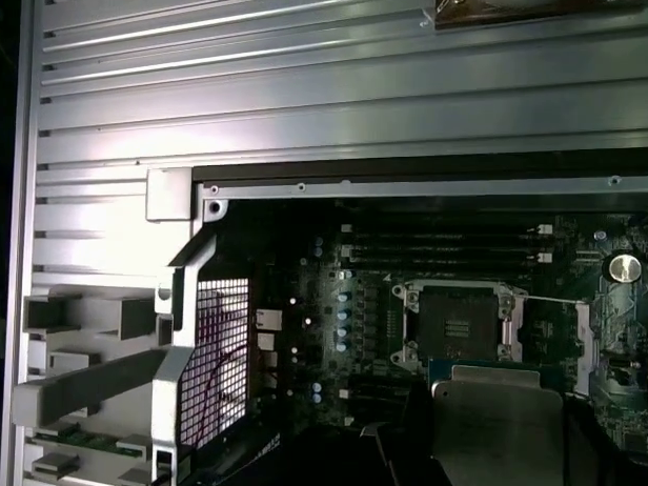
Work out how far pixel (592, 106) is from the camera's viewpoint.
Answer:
about 0.298 m
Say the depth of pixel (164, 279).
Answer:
about 0.230 m
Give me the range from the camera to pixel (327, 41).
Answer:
about 0.361 m
